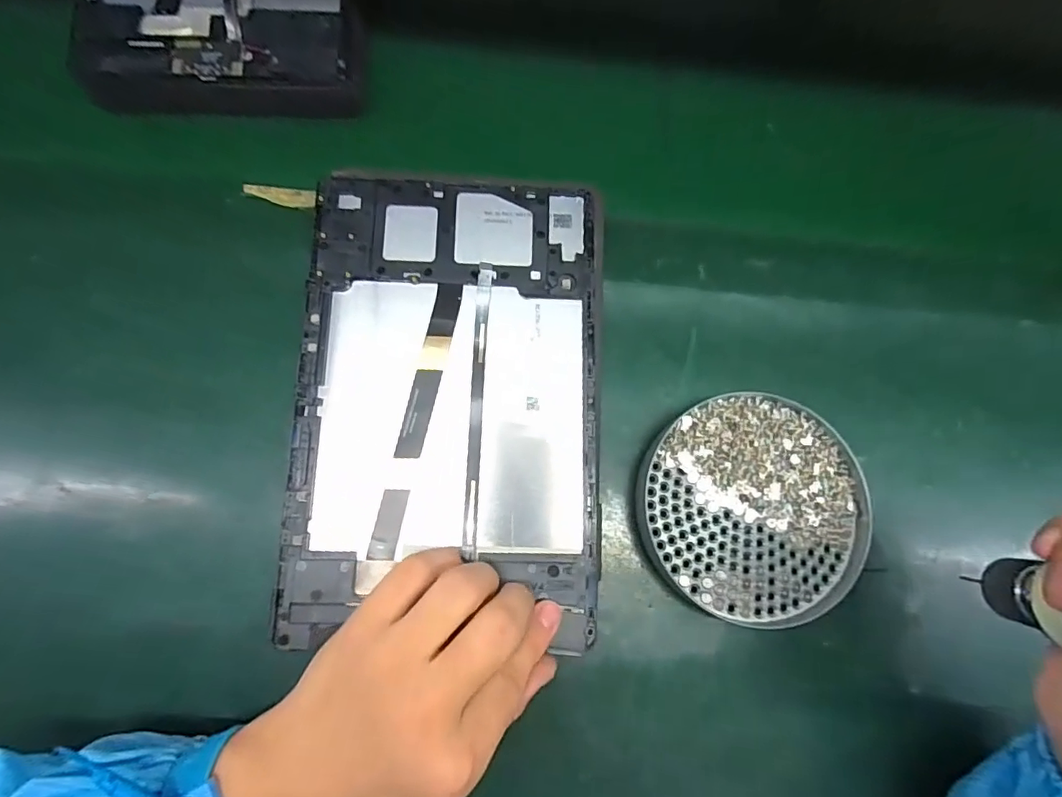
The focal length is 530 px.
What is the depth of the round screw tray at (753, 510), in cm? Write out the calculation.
Edges: (756, 391), (757, 629)
True span ≈ 12.3 cm
Apparent span = √((757 - 756)² + (629 - 391)²) = 238 px
Depth = focal length × true span / apparent span = 530 × 12.3 / 238 = 27.4 cm
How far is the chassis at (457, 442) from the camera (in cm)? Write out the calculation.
Edges: (559, 185), (559, 655)
True span ≈ 23.8 cm
Apparent span = 655 - 185 = 470 px
Depth = focal length × true span / apparent span = 530 × 23.8 / 470 = 26.8 cm
